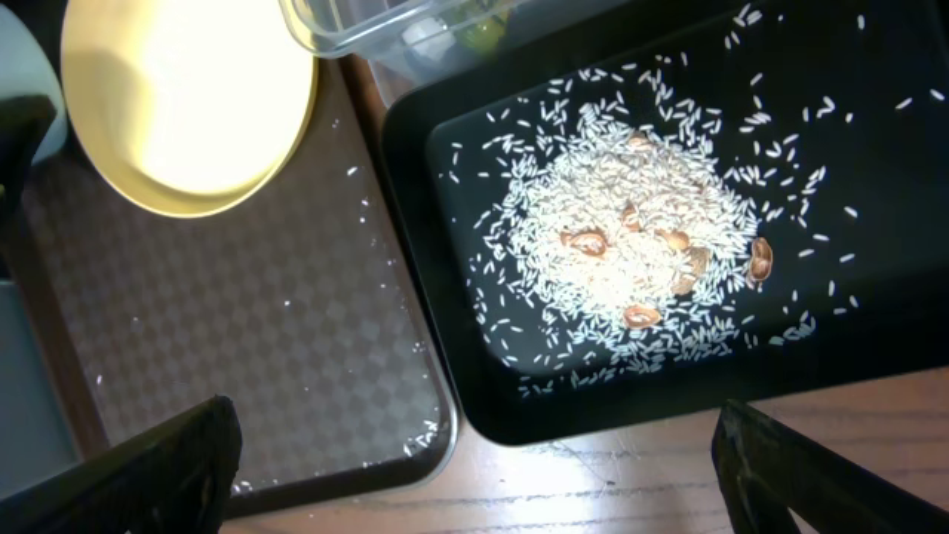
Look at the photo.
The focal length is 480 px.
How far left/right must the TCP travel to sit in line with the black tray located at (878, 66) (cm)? 18.6cm to the right, more or less.
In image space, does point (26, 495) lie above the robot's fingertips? No.
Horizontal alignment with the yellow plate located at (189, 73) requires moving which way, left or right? Easy: left.
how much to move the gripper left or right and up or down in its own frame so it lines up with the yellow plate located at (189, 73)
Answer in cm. It's 18.3cm to the left and 5.6cm up.
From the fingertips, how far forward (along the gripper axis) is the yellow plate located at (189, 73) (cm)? 25.8cm forward.
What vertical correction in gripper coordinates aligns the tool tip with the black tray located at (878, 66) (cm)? Move 6.3cm up.
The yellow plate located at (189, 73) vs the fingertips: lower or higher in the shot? The yellow plate located at (189, 73) is higher in the shot.
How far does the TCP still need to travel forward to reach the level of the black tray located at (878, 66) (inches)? 6.5in in the pointing direction.
